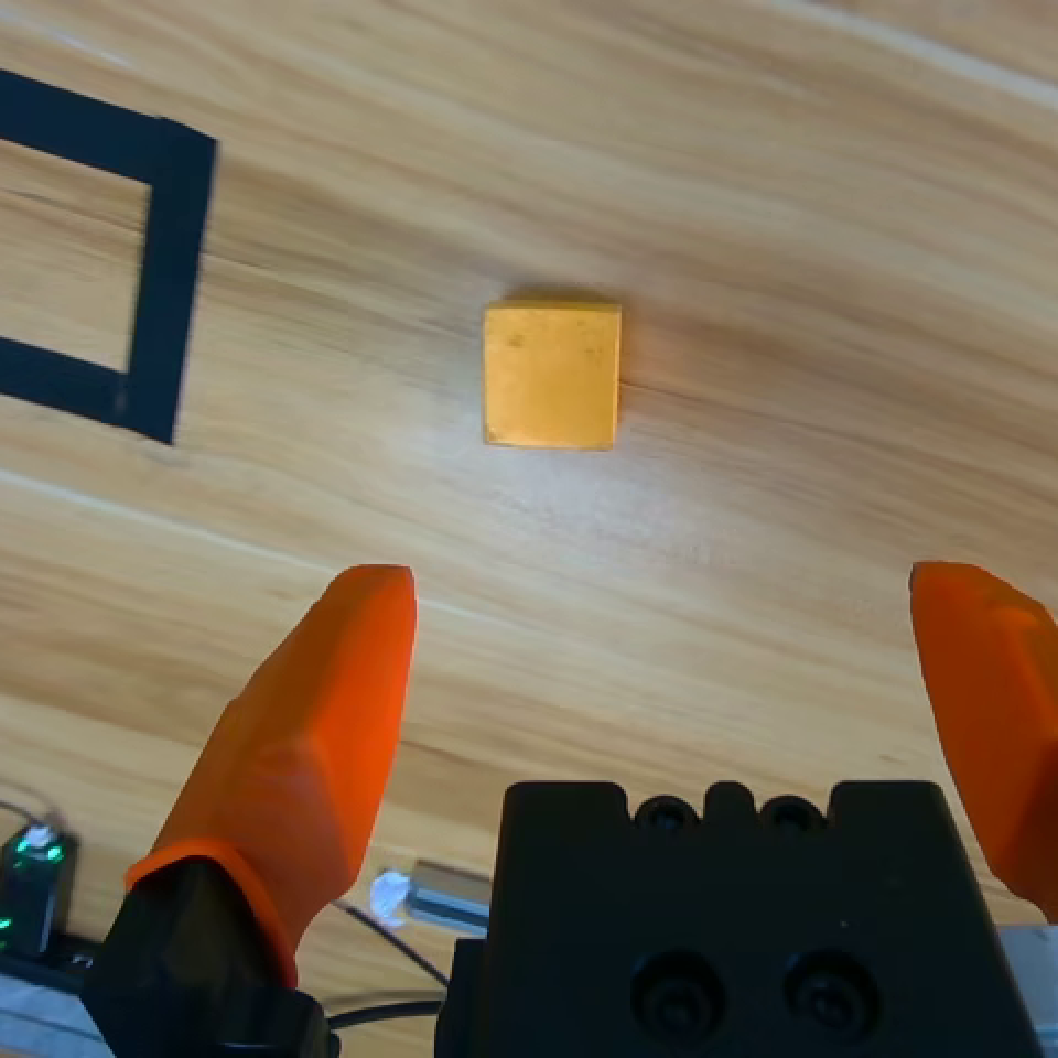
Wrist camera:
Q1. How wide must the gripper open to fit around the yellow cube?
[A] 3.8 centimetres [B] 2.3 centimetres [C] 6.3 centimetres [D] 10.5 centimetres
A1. [A] 3.8 centimetres

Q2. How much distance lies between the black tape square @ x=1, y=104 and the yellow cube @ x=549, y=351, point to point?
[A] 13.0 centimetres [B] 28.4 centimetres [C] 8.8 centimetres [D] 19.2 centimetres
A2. [D] 19.2 centimetres

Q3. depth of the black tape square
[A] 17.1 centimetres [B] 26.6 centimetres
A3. [B] 26.6 centimetres

